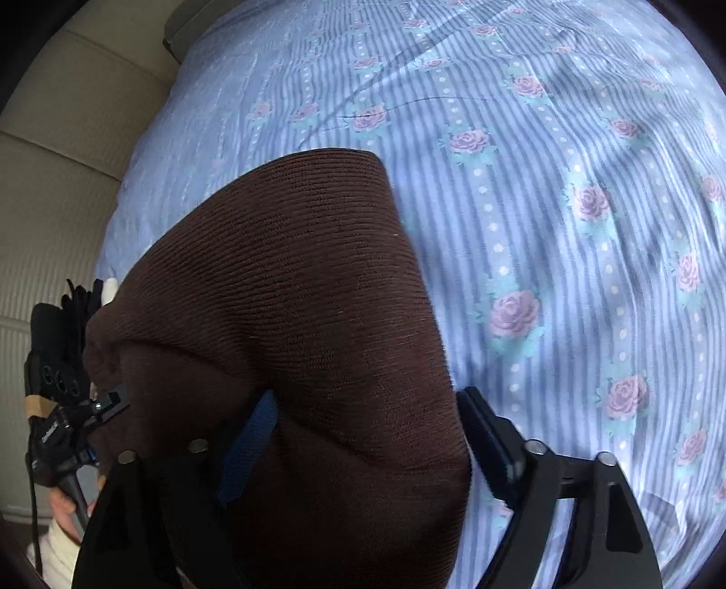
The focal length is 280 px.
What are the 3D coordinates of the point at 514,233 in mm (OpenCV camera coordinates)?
(60, -31, 99)

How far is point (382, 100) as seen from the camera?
0.13 m

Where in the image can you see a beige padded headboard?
(55,159)

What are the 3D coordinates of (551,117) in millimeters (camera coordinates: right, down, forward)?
(93, -97, 91)

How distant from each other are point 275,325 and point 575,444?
0.12 meters

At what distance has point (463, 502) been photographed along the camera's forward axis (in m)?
0.09

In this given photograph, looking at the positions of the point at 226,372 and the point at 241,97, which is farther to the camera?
the point at 241,97

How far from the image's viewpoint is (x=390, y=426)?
0.09 m

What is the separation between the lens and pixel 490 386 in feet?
0.32

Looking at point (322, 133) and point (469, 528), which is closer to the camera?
point (469, 528)

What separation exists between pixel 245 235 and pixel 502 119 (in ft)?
0.43

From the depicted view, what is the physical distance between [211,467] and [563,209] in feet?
0.51

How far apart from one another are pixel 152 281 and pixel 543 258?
0.16m

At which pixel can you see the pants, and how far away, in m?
[295, 272], 0.087 m

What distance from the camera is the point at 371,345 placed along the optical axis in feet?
0.28

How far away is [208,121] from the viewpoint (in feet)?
0.81

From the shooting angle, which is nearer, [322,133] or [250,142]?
[322,133]

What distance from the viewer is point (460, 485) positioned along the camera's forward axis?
0.288ft

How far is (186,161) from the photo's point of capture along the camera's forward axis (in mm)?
246
